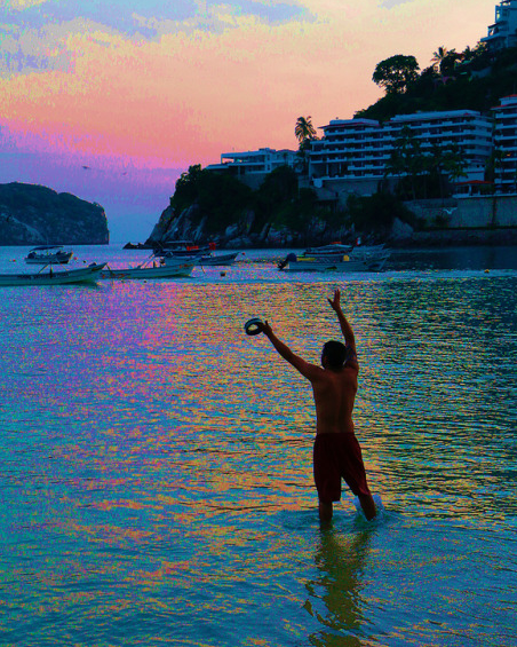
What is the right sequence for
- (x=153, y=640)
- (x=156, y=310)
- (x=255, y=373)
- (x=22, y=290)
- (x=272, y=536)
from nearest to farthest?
(x=153, y=640) < (x=272, y=536) < (x=255, y=373) < (x=156, y=310) < (x=22, y=290)

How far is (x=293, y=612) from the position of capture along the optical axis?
5.81 m

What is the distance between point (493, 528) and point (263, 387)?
8.59 m

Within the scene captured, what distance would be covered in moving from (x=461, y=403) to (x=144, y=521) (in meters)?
7.42

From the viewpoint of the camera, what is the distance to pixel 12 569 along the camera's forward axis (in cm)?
675

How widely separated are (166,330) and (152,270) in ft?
138

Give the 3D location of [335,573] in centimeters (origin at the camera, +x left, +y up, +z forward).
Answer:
(-67, -217, 652)

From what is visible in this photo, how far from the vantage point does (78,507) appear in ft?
27.4

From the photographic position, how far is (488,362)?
18111mm

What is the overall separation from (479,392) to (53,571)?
996 cm

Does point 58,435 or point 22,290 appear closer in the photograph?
point 58,435

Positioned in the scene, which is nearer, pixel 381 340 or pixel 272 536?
pixel 272 536

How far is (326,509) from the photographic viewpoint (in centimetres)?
745

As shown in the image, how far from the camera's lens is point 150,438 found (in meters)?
11.6

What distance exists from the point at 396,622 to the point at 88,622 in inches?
91.3

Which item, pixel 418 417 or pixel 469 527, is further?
pixel 418 417

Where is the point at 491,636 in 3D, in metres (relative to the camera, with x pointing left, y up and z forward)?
(-1.67, -2.23, 5.34)

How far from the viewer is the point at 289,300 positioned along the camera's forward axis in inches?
1633

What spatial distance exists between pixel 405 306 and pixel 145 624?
3082cm

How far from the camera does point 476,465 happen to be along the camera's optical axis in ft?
31.5

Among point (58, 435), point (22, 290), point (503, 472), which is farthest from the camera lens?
point (22, 290)

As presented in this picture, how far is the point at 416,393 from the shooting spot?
14565mm

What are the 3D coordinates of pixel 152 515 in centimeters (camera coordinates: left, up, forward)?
(114, -207, 810)
